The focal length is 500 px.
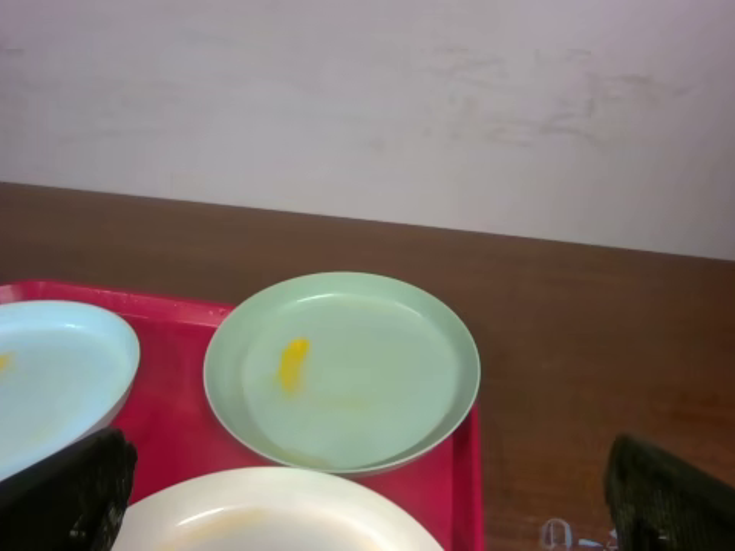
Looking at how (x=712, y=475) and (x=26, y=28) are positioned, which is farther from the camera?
(x=26, y=28)

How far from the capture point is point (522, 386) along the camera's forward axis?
0.369 meters

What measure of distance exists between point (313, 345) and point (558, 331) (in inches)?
8.48

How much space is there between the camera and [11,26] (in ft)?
1.937

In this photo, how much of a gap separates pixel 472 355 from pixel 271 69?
1.340 ft

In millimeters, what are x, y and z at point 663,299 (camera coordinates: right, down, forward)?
(296, 24, 493)

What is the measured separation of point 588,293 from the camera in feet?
1.623

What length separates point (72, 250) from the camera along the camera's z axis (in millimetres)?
519

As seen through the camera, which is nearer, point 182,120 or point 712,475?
point 712,475

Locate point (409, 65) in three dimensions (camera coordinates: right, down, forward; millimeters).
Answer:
(47, -232, 544)

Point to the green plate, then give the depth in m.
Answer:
(339, 368), 0.361 m

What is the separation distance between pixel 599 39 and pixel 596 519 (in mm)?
456

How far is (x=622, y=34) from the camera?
50.0 cm

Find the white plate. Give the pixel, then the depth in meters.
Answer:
(282,515), 0.253 meters

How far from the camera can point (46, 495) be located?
0.071 m

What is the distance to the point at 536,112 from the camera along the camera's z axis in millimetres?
546

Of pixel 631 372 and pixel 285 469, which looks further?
pixel 631 372

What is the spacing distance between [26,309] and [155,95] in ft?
1.087

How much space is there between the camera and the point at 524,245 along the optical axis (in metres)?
0.587
